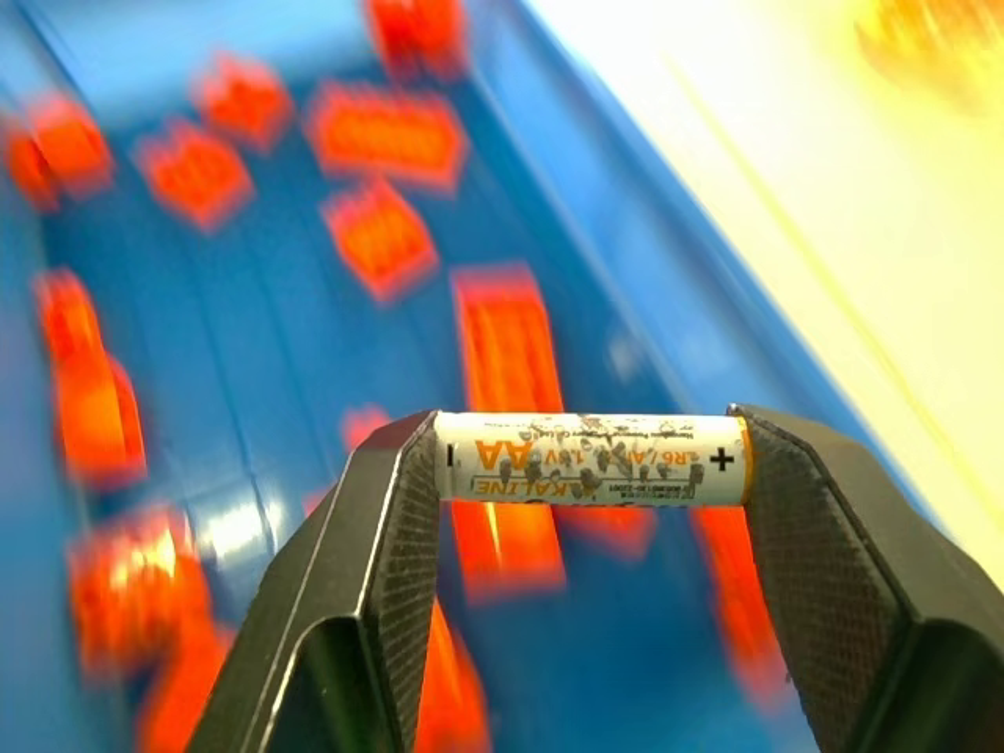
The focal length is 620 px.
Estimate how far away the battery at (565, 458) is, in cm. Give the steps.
Real size ~ 4.6 cm
Endpoints: (438, 457), (750, 461)
Apparent size = sqrt((750 - 438)**2 + (461 - 457)**2) = 312 px
Distance from the camera = focal length * real size / apparent size = 620 * 4.6 / 312 = 9.1 cm
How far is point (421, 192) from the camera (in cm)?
25.3
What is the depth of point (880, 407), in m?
0.23
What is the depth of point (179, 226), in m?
0.24
